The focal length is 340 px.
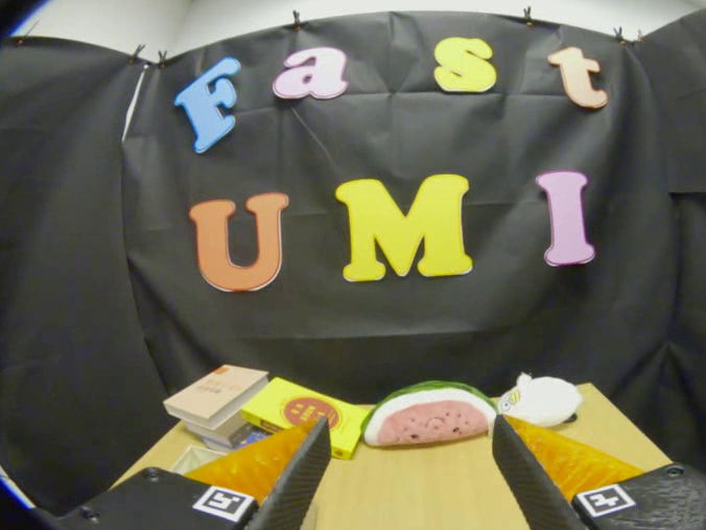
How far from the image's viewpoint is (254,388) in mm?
776

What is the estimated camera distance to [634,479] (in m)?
0.048

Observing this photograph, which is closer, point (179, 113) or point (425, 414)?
point (425, 414)

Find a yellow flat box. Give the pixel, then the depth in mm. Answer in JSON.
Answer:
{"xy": [300, 411], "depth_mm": 691}

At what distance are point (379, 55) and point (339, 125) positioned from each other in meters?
0.302

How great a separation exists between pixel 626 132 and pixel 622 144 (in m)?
0.062

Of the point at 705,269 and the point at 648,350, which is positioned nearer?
the point at 705,269

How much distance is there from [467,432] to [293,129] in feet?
3.301

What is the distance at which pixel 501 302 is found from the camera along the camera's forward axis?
85.3 centimetres

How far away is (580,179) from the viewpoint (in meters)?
0.784

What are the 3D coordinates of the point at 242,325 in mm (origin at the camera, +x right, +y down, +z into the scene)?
(-341, 204, 971)

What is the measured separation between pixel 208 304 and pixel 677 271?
5.062 ft

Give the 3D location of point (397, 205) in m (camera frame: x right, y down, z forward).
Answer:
(0.115, -0.183, 0.886)

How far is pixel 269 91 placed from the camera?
90.8cm

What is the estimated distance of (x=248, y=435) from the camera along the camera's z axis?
66.1 cm

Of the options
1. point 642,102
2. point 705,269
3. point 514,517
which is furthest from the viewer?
point 642,102

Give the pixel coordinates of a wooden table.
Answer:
(409,528)

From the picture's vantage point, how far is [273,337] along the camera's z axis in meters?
0.959

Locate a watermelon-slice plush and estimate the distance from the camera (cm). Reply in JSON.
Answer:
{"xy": [428, 414], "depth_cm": 61.2}

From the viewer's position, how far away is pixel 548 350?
2.795 feet

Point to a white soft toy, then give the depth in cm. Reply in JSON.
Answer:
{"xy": [542, 400], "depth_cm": 57.4}
